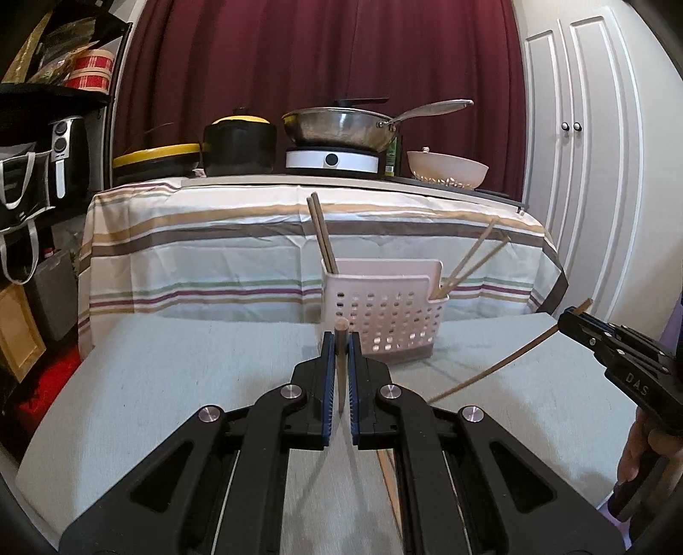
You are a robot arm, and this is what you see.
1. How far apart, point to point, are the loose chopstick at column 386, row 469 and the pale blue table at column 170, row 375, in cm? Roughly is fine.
31 cm
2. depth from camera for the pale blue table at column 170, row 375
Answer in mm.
304 mm
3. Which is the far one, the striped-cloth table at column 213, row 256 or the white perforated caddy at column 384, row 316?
the striped-cloth table
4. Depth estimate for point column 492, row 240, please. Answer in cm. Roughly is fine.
55 cm
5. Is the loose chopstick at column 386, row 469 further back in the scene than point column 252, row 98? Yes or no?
no
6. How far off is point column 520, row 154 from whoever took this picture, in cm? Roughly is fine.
84 cm
